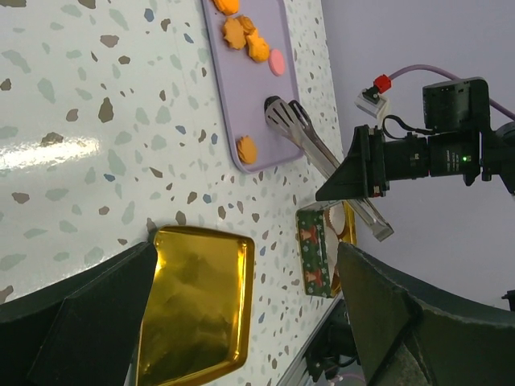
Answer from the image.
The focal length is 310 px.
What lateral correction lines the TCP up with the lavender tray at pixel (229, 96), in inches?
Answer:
1.4 in left
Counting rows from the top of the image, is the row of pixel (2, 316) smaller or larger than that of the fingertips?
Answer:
larger
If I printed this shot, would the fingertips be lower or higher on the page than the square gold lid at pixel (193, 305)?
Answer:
higher
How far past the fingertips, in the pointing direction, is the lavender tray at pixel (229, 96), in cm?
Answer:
about 32.0 cm
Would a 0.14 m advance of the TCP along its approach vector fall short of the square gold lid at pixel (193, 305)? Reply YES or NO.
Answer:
NO
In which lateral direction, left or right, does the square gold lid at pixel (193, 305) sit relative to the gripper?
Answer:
left
